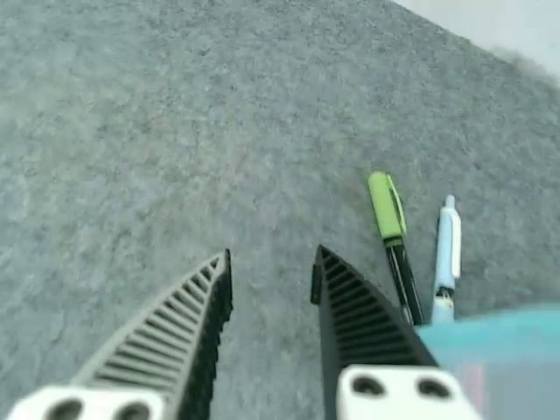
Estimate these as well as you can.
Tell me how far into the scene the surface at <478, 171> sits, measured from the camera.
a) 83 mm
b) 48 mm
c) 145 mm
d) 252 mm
d
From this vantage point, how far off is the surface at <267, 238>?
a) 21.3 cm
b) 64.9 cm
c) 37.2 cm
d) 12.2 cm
a
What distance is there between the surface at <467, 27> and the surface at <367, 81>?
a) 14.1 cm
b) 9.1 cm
b
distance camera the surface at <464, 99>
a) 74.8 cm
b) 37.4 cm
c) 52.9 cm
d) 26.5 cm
d
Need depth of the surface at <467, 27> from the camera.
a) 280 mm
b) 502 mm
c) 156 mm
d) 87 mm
a
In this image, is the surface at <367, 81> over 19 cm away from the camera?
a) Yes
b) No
a
